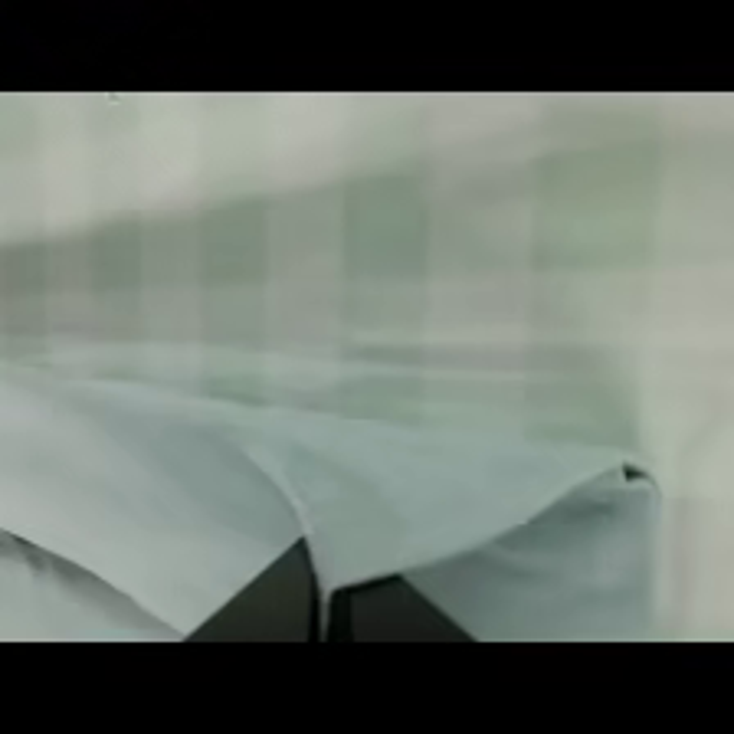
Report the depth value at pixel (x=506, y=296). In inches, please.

10.5in from the camera.

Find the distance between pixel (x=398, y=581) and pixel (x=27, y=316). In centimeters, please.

Around 33.9cm.

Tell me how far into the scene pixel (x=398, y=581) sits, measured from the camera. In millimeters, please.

159mm or so.

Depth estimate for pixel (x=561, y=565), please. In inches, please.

Close to 10.1in.

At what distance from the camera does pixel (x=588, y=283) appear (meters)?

Looks like 0.249m.

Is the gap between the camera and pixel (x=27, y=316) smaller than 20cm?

No.

